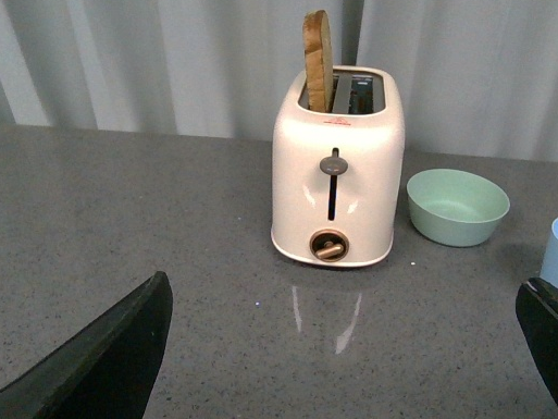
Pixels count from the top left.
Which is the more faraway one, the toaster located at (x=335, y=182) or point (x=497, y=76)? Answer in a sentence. Point (x=497, y=76) is further away.
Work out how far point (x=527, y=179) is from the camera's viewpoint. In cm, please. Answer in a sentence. Point (x=527, y=179) sits about 63.4 cm away.
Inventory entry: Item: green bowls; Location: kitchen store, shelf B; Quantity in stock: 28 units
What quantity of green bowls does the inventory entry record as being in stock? The inventory entry records 28 units in stock.
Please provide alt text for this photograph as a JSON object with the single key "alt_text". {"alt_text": "A cream toaster with a slice of bread standing in it, beside a pale green bowl on a speckled grey surface, with a light curtain behind."}
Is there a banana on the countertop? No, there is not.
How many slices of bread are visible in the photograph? There is one slice of bread visible.
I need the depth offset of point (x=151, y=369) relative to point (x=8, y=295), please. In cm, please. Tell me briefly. Roughly -34.9 cm.
